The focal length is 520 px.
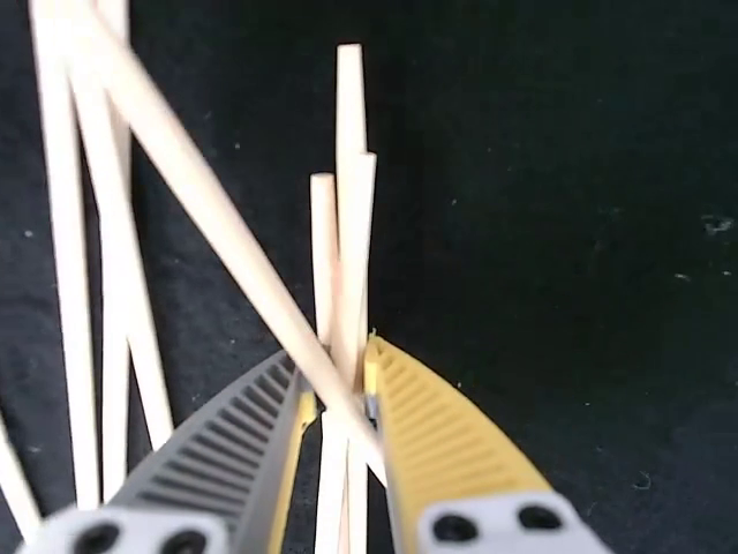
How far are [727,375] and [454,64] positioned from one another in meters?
0.110

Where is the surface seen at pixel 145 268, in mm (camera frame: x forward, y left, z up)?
(125, 50, 0)

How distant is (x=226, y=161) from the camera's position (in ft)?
0.370

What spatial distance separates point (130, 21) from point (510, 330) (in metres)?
0.108

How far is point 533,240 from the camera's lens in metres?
0.122

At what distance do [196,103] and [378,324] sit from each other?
0.066 meters

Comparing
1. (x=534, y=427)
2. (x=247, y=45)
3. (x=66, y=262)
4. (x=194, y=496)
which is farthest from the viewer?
(x=534, y=427)

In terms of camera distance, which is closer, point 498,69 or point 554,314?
point 498,69

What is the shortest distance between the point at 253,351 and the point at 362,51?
0.076m

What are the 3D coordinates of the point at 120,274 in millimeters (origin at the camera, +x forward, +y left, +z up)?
(125, 56, -1)

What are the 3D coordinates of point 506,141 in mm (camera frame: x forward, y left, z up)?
(112, -32, 27)

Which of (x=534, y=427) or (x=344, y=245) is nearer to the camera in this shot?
(x=344, y=245)

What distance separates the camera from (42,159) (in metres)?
0.113

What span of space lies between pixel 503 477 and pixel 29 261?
0.374 feet

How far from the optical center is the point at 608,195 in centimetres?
11.7

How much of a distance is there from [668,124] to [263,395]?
0.329ft

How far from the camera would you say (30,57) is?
0.104 m

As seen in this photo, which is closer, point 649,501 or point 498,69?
point 498,69

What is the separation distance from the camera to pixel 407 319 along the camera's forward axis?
0.131 metres

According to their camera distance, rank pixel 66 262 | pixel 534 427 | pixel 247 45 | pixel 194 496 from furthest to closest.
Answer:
1. pixel 534 427
2. pixel 66 262
3. pixel 247 45
4. pixel 194 496

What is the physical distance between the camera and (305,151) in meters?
0.112

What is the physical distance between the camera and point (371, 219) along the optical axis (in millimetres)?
119

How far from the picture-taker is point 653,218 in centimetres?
11.9
